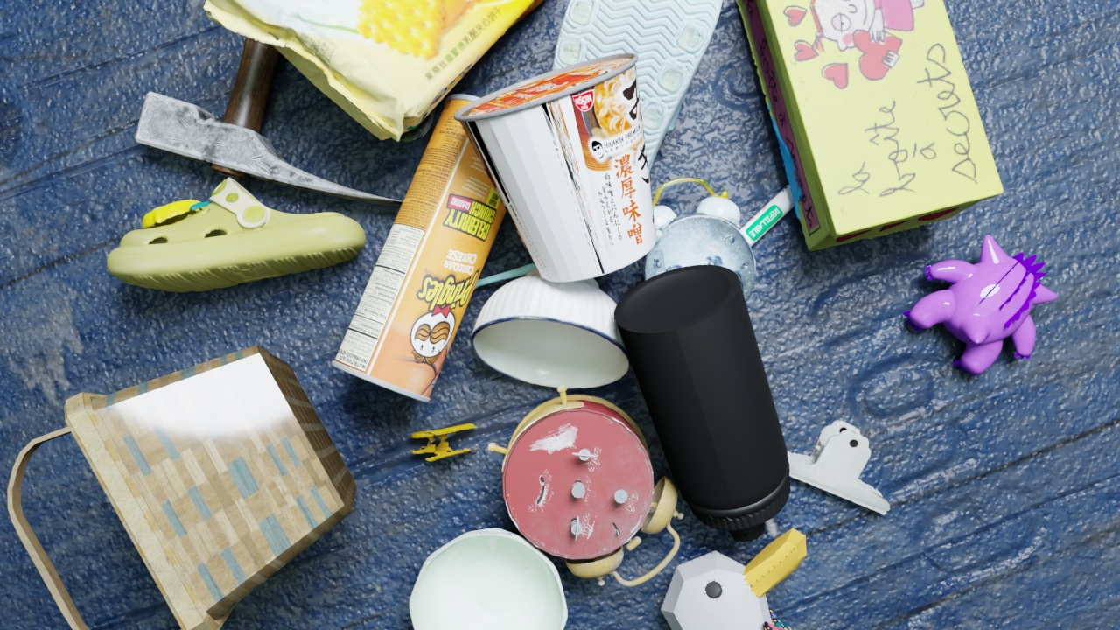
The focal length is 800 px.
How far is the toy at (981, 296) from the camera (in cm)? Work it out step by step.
Edge pixels: (1022, 253), (968, 372)
True span across the view ≈ 9.9 cm
Span in the image = √((1022 − 968)² + (372 − 253)²) = 131 px
Depth = focal length × true span ÷ span in the image = 800 × 9.9 ÷ 131 = 60.5 cm
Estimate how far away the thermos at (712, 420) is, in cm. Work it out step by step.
Edge pixels: (665, 272), (758, 537)
True span across the view ≈ 20.2 cm
Span in the image = √((758 − 665)² + (537 − 272)²) = 281 px
Depth = focal length × true span ÷ span in the image = 800 × 20.2 ÷ 281 = 57.5 cm
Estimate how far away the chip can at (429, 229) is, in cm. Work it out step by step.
Edge pixels: (476, 97), (357, 376)
True span across the view ≈ 22.5 cm
Span in the image = √((476 − 357)² + (376 − 97)²) = 303 px
Depth = focal length × true span ÷ span in the image = 800 × 22.5 ÷ 303 = 59.4 cm
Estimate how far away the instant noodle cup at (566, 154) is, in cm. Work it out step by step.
Edge pixels: (542, 75), (599, 277)
True span across the view ≈ 14.1 cm
Span in the image = √((599 − 542)² + (277 − 75)²) = 210 px
Depth = focal length × true span ÷ span in the image = 800 × 14.1 ÷ 210 = 53.7 cm
